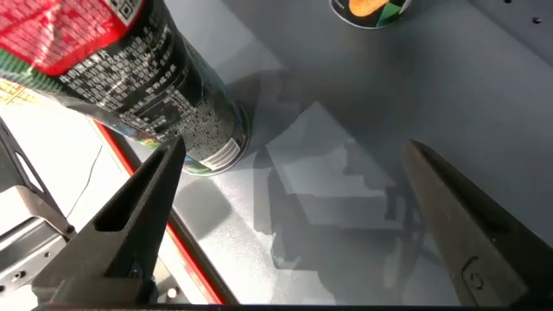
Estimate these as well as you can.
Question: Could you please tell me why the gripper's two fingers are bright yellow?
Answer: They're actually black.

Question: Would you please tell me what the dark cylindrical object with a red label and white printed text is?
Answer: It appears to be a can or canister of packaged food or drink.

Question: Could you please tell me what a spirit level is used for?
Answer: A spirit level is used to check whether a surface is perfectly horizontal or vertical.

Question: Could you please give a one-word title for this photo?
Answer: Gripper

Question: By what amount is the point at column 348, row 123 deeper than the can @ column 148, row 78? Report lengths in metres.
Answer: approximately 0.127 m

